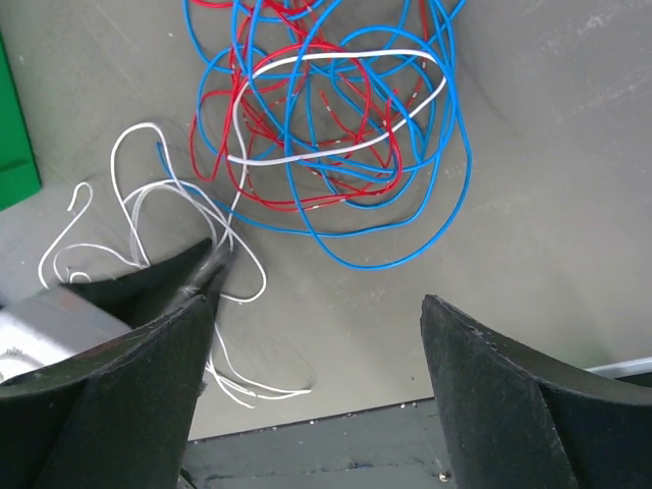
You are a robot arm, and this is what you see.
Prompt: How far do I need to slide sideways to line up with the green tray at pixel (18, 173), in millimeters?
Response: left: 244

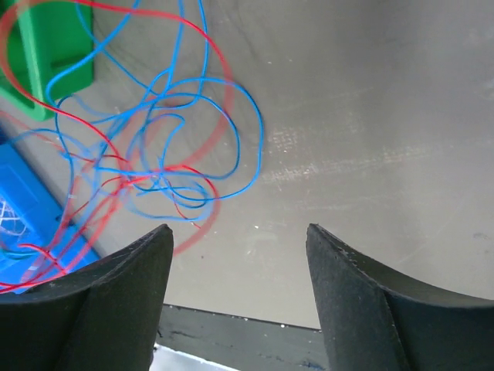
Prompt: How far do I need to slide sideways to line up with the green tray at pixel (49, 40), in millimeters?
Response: left: 139

